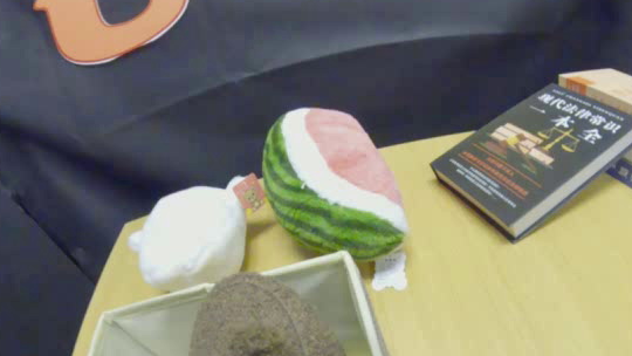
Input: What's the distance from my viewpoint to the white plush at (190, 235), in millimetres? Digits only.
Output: 411
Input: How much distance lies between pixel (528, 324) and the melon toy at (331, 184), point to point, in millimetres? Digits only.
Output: 253
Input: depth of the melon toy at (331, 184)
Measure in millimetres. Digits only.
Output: 386
